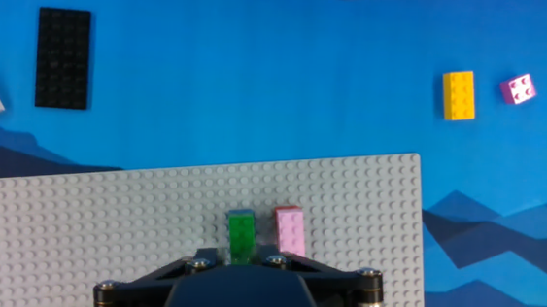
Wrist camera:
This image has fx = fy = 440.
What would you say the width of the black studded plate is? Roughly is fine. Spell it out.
Three centimetres
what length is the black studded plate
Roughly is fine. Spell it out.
Six centimetres
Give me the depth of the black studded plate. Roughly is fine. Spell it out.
Twenty-eight centimetres
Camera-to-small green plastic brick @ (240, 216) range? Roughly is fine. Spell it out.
Twenty-eight centimetres
